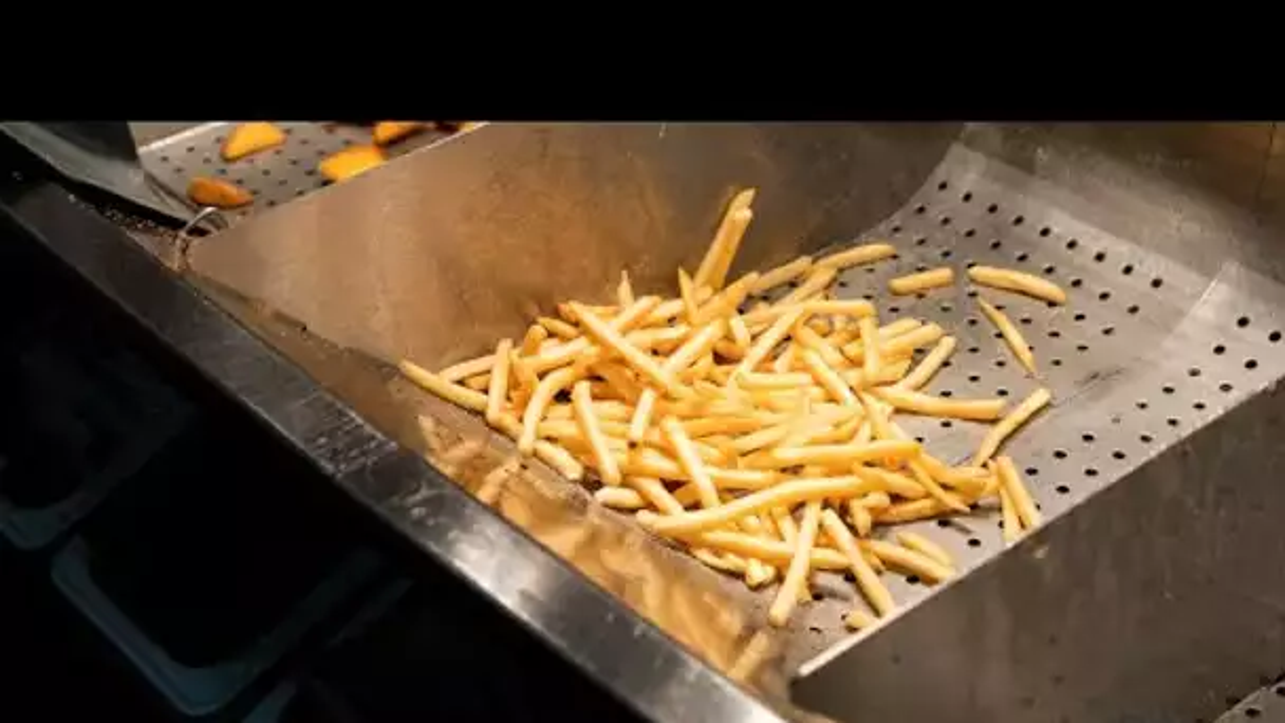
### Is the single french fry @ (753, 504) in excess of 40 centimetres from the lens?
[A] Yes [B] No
A

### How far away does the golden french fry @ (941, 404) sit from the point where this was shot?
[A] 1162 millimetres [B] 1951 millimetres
A

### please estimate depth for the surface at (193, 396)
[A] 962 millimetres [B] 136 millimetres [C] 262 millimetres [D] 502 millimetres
A

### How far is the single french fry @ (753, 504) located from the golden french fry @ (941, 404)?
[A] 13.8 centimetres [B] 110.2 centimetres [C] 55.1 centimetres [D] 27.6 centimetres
A

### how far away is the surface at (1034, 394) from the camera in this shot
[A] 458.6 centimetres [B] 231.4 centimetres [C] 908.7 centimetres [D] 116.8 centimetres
D

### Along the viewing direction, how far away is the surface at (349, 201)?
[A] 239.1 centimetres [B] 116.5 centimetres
B

